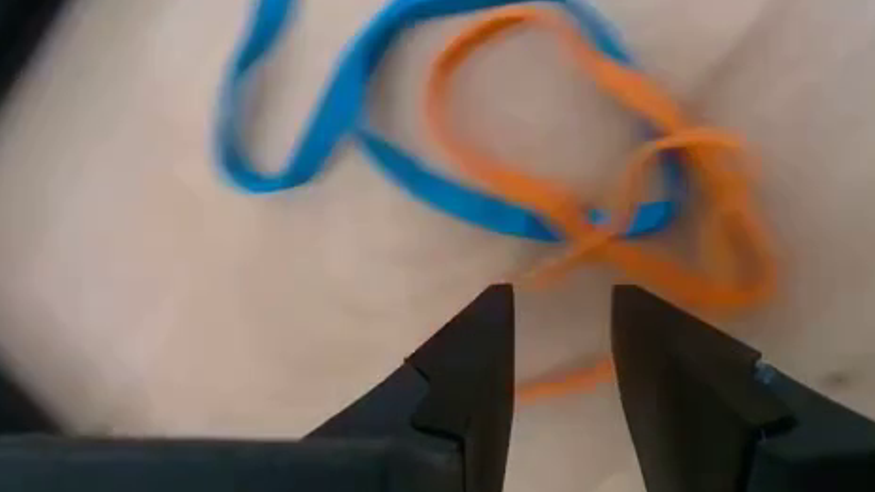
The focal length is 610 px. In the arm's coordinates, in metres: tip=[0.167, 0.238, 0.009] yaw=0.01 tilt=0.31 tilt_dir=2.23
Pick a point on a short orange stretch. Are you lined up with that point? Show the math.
Short orange stretch: pixel (721, 285)
Going straight down, the gripper lands at: (572, 306)
Offset right in the image ≈ 0.028 m
Offset up in the image ≈ 0.005 m
Image right, in the arm's axes = (cos(yaw), sin(yaw)) = (cos(0.01), sin(0.01)) = (1.000, 0.010)
Image up, in the arm's axes = (-sin(yaw), cos(yaw)) = (-0.010, 1.000)
Move = offset right × image right + offset up × image up = 0.028 × (1.000, 0.010) + 0.005 × (-0.010, 1.000) = (0.028, 0.005) m
Goal = tip + move = (0.167, 0.238) + (0.028, 0.005) = (0.195, 0.243) m
Distance to move = √(0.028² + 0.005²) = 0.028 m
Lined up (within 0.02 m)? 0.028 ≥ 0.02, so no
